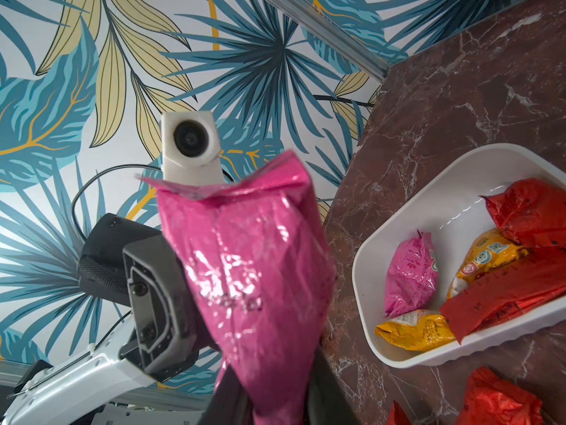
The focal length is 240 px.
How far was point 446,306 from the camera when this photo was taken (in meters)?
0.25

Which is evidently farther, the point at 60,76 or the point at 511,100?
the point at 60,76

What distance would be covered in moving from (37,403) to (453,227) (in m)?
0.53

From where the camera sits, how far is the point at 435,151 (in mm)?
400

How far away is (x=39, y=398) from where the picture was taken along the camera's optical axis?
0.25 metres

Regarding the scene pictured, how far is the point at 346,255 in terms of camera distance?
513 mm

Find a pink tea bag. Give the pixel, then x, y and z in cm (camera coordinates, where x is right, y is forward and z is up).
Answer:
[409,272], at (16.6, 32.2, -7.4)

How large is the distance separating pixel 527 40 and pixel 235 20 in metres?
0.54

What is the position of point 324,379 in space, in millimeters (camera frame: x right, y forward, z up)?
(12, 70, -45)

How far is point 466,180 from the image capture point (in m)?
0.30

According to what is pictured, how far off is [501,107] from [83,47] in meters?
0.75

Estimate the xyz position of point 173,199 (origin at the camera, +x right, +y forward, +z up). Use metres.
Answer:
(-0.029, 0.062, 0.003)

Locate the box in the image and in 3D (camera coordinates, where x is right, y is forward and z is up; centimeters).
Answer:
[402,221], at (17.3, 35.4, -1.1)

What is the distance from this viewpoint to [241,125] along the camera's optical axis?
0.60 m

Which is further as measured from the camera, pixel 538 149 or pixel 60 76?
pixel 60 76

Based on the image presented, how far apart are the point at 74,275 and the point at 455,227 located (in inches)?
30.62

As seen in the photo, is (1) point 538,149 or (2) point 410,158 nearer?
(1) point 538,149

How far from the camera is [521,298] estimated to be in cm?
19.4

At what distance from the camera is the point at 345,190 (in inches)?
23.65
